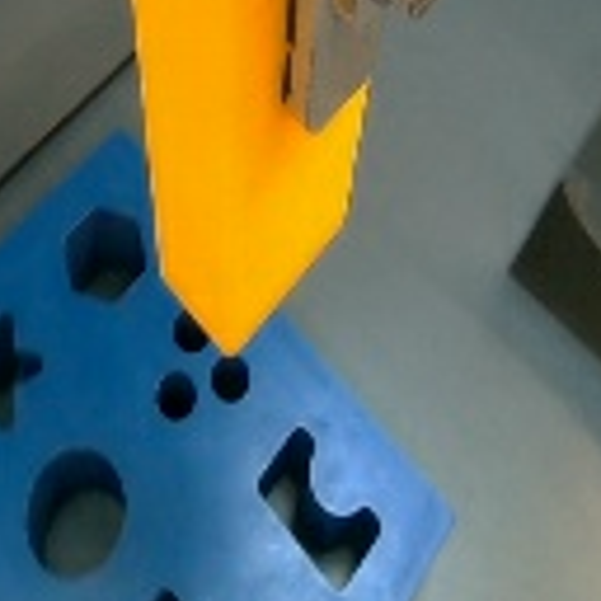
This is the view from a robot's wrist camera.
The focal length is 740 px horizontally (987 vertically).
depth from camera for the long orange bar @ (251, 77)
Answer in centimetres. 13 cm
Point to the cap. not visible
